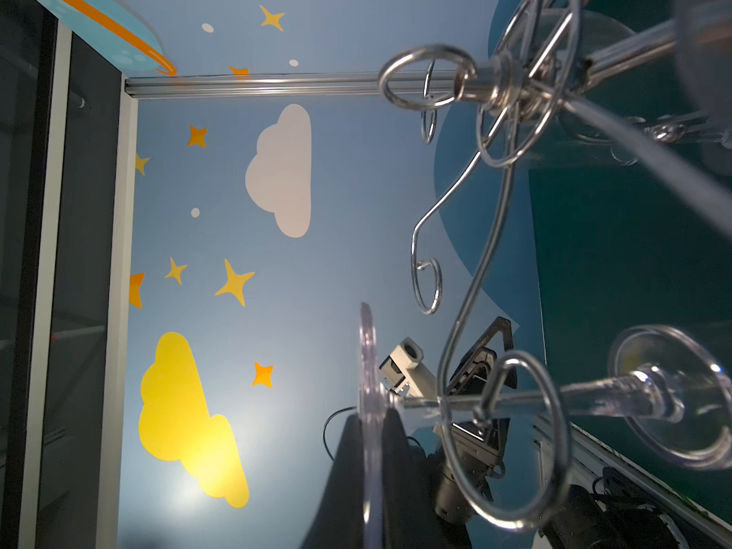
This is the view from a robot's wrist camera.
From the camera, the surface at (x=178, y=440) is more distant than the surface at (x=341, y=467) by 64.4 centimeters.
In camera coordinates, the surface at (x=321, y=407) has a depth of 72.7 centimeters.
The distance from the camera to the surface at (x=718, y=511) is 36.1 centimeters.
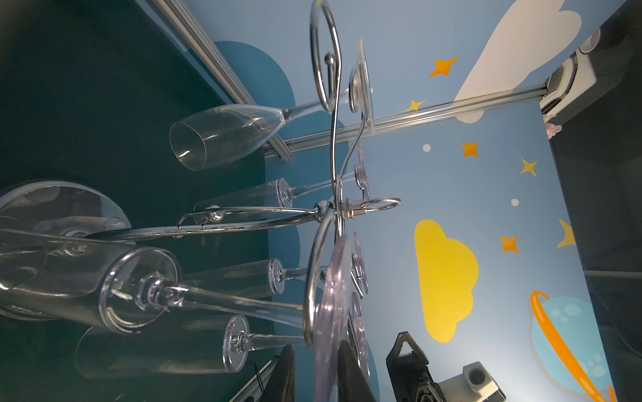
From the camera, the surface at (x=505, y=210) is more distant than the surface at (x=121, y=377) by 39.9 centimeters.
In camera coordinates, the surface at (x=346, y=284) has a depth of 9.4 centimeters.
The distance from the camera to the surface at (x=51, y=29) is 27.2 centimeters.
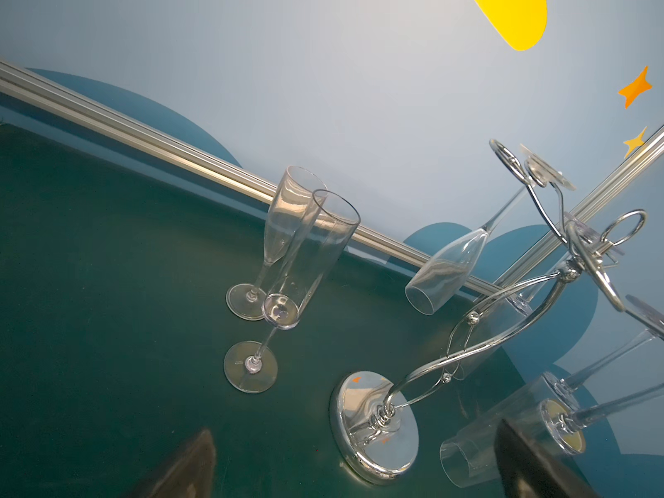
From the camera, the surface at (x=351, y=97) is more distant than the surface at (x=135, y=374) by 21.7 centimeters.
In camera coordinates, the surface at (x=209, y=29) has a depth of 43.8 centimeters.
The distance from the camera to the surface at (x=390, y=42) is 47.3 centimeters.
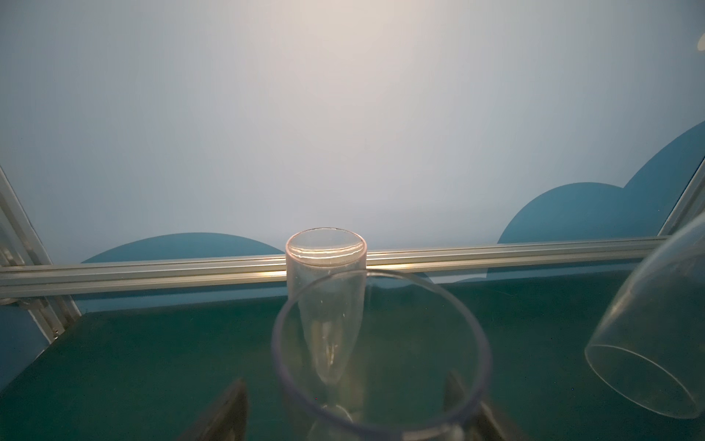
From the camera, the surface at (x=611, y=96) is more distant than the surface at (x=288, y=118) by 6.5 centimeters.
In camera coordinates, the surface at (x=112, y=215) has a depth of 34.5 centimeters.
The distance from the camera to the surface at (x=399, y=261) is 42.3 centimeters.
